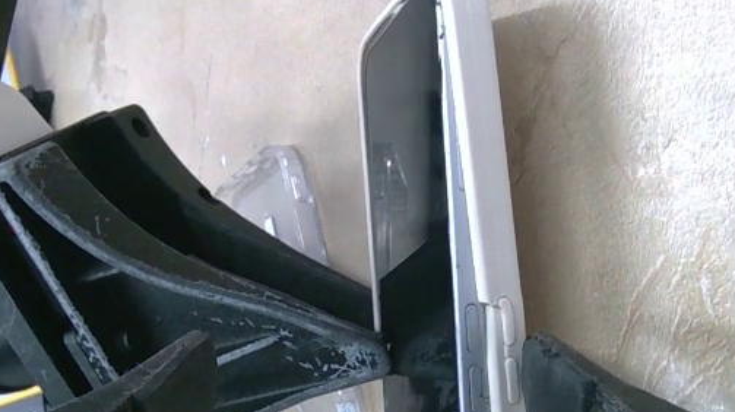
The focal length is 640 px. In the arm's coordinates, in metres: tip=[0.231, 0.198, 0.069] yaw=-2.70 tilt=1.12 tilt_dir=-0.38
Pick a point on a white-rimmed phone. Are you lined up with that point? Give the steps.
White-rimmed phone: pixel (446, 279)
Spot straight below the gripper: (436, 330)
Error right in the picture: about 0.003 m
Error up in the picture: about 0.014 m
Picture right, in the arm's axes = (cos(yaw), sin(yaw)) = (cos(-2.70), sin(-2.70)) = (-0.904, -0.427)
Picture up, in the arm's axes = (-sin(yaw), cos(yaw)) = (0.427, -0.904)
Move = error right * picture right + error up * picture up = 0.003 * (-0.904, -0.427) + 0.014 * (0.427, -0.904) = (0.003, -0.014) m
New position = tip + move = (0.231, 0.198) + (0.003, -0.014) = (0.234, 0.184) m
Length of the move = sqrt(0.003^2 + (-0.014)^2) = 0.014 m
Lined up (within 0.02 m)? 0.014 < 0.02, so yes
